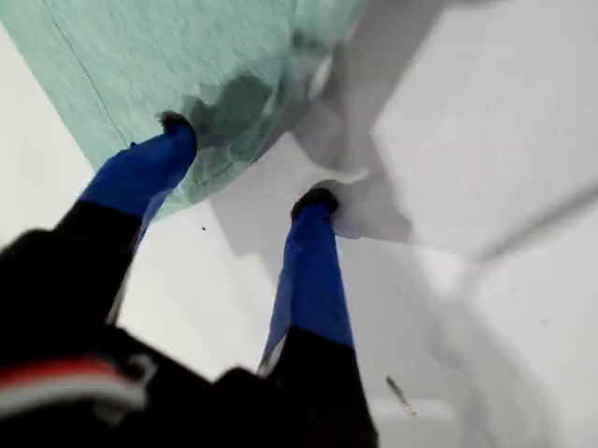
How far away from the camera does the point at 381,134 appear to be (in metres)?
0.120

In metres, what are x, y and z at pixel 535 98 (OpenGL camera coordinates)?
(0.052, 0.027, -0.101)

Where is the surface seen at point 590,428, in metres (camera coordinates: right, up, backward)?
(0.084, -0.059, -0.132)

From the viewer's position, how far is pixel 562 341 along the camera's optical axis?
0.405 ft

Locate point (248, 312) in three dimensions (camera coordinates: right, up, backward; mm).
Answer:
(-19, -34, -177)

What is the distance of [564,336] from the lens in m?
0.123

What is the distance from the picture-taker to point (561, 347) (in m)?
0.125

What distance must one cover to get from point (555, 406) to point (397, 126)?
0.094 m

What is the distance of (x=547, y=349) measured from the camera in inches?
5.00

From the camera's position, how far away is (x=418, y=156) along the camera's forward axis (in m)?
0.118

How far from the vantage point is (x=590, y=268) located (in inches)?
4.36

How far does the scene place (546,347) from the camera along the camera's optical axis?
127mm

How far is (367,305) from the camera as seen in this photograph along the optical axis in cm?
14.9
